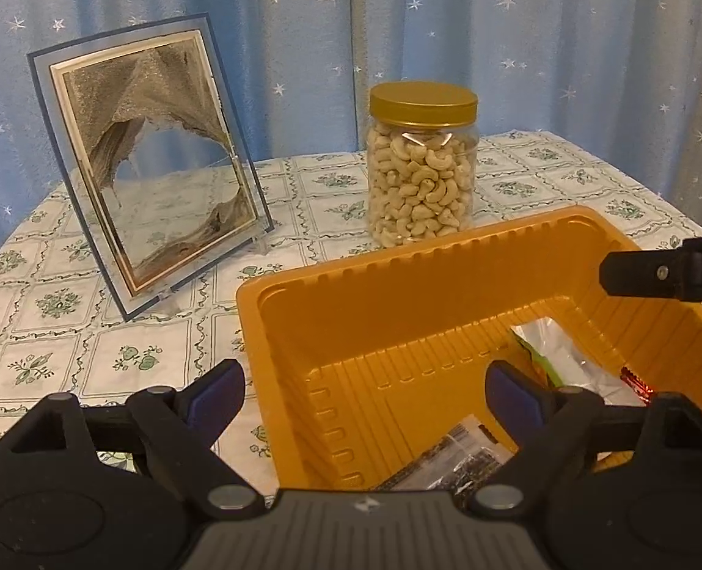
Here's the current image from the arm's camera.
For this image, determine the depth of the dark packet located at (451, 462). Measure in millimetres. 217 millimetres
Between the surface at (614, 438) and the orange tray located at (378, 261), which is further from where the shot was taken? the orange tray located at (378, 261)
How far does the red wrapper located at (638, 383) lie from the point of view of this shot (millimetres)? 252 millimetres
